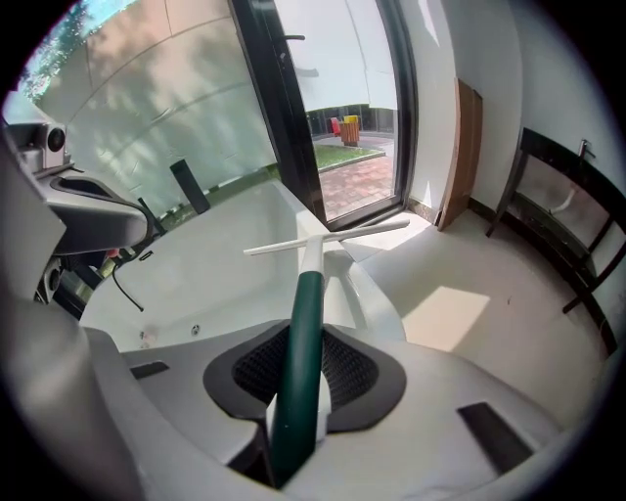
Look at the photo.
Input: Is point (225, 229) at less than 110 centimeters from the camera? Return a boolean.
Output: True
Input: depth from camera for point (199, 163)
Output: 50.5 centimeters.
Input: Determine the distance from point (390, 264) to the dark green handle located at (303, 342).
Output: 86.7 centimeters.
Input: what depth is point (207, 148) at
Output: 48.5 centimeters.
